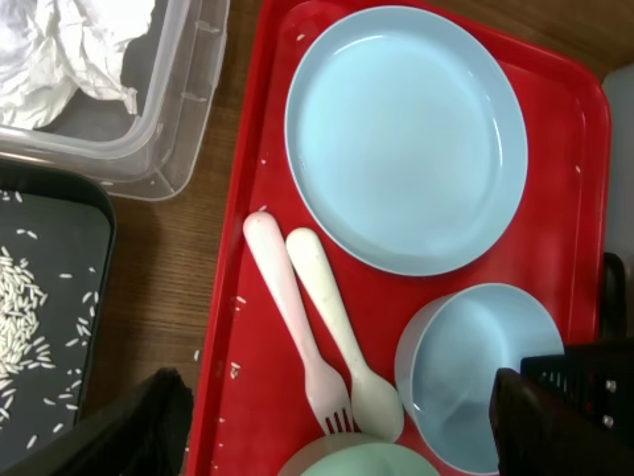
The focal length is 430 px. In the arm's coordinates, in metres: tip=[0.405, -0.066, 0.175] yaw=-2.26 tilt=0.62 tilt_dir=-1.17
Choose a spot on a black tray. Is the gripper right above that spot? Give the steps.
Black tray: at (66, 210)
Going straight down, the gripper lands at: (246, 317)
Offset right in the image ≈ -0.102 m
Offset up in the image ≈ 0.061 m
Image right, in the arm's axes = (cos(yaw), sin(yaw)) = (cos(-2.26), sin(-2.26)) = (-0.636, -0.772)
Image up, in the arm's axes = (-sin(yaw), cos(yaw)) = (0.772, -0.636)
Move = offset right * image right + offset up * image up = -0.102 * (-0.636, -0.772) + 0.061 * (0.772, -0.636) = (0.112, 0.040) m
Goal = tip + move = (0.405, -0.066) + (0.112, 0.040) = (0.517, -0.026) m
Distance to move = sqrt(0.112^2 + 0.040^2) = 0.119 m
Lined up (within 0.02 m)? 0.119 >= 0.02, so no
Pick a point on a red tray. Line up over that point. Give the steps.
Red tray: at (254, 421)
Going straight down, the gripper lands at: (246, 317)
Offset right in the image ≈ 0.007 m
Offset up in the image ≈ -0.065 m
Image right, in the arm's axes = (cos(yaw), sin(yaw)) = (cos(-2.26), sin(-2.26)) = (-0.636, -0.772)
Image up, in the arm's axes = (-sin(yaw), cos(yaw)) = (0.772, -0.636)
Move = offset right * image right + offset up * image up = 0.007 * (-0.636, -0.772) + (-0.065) * (0.772, -0.636) = (-0.055, 0.036) m
Goal = tip + move = (0.405, -0.066) + (-0.055, 0.036) = (0.350, -0.030) m
Distance to move = sqrt((-0.055)^2 + 0.036^2) = 0.066 m
Already lined up (within 0.02 m)? 0.066 >= 0.02, so no
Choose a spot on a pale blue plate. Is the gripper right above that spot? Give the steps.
Pale blue plate: at (407, 127)
Going straight down, the gripper lands at: (246, 317)
Offset right in the image ≈ 0.110 m
Offset up in the image ≈ 0.134 m
Image right, in the arm's axes = (cos(yaw), sin(yaw)) = (cos(-2.26), sin(-2.26)) = (-0.636, -0.772)
Image up, in the arm's axes = (-sin(yaw), cos(yaw)) = (0.772, -0.636)
Move = offset right * image right + offset up * image up = 0.110 * (-0.636, -0.772) + 0.134 * (0.772, -0.636) = (0.033, -0.170) m
Goal = tip + move = (0.405, -0.066) + (0.033, -0.170) = (0.438, -0.236) m
Distance to move = sqrt(0.033^2 + (-0.170)^2) = 0.173 m
Lined up (within 0.02 m)? 0.173 >= 0.02, so no
